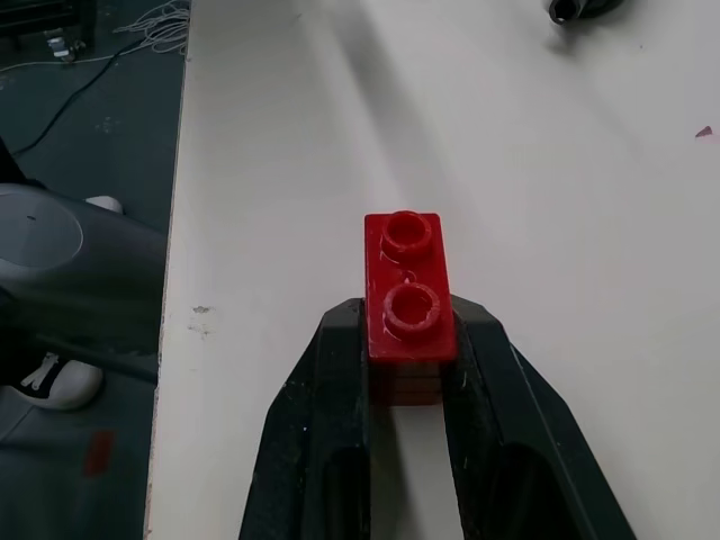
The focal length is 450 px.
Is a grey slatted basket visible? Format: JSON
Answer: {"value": false}
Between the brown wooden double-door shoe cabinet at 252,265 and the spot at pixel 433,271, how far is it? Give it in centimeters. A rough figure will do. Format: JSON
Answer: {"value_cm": null}
Do you see a small red brick anywhere? Format: JSON
Answer: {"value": true}
